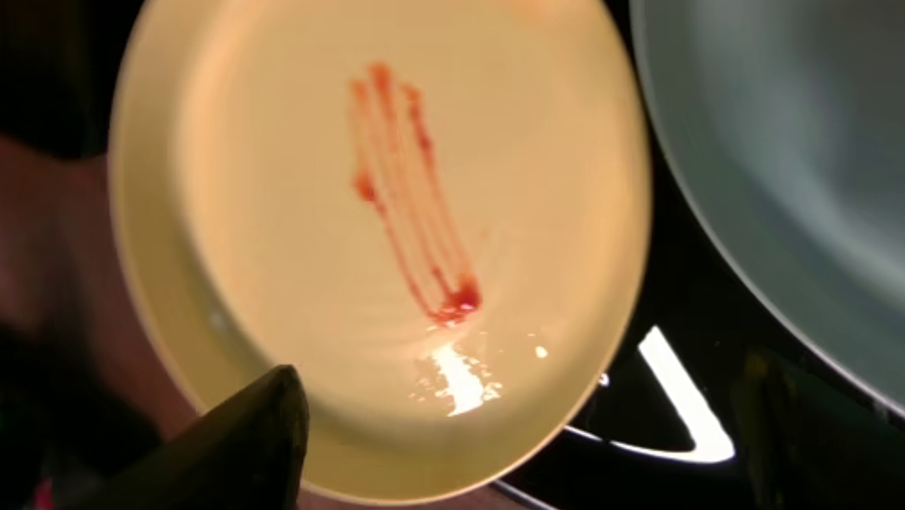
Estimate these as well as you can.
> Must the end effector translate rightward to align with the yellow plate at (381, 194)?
nope
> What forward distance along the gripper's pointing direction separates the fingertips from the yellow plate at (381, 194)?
3.9 in
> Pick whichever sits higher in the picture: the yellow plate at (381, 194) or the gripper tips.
the yellow plate at (381, 194)
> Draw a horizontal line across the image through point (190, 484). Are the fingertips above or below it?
above
